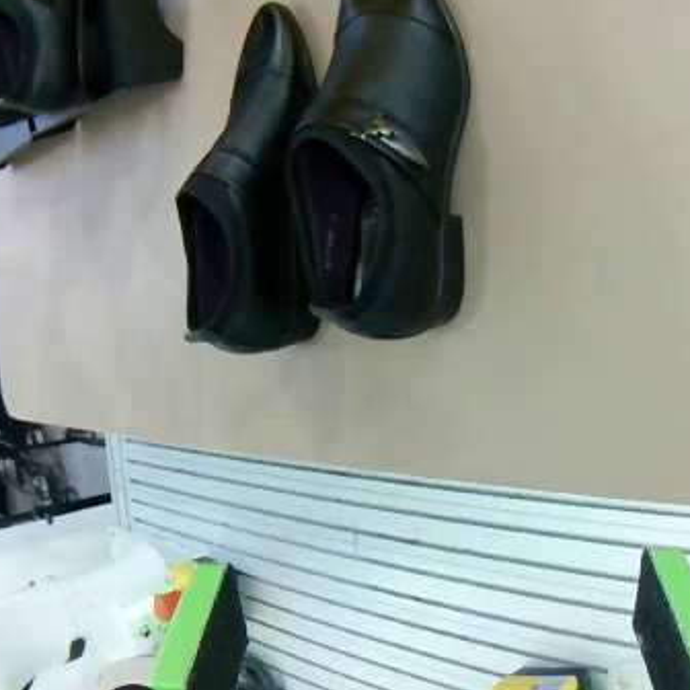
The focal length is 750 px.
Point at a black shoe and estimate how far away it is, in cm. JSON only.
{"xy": [374, 144], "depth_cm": 41.3}
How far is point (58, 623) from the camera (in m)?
0.837
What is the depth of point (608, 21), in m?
0.399
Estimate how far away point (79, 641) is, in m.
0.861
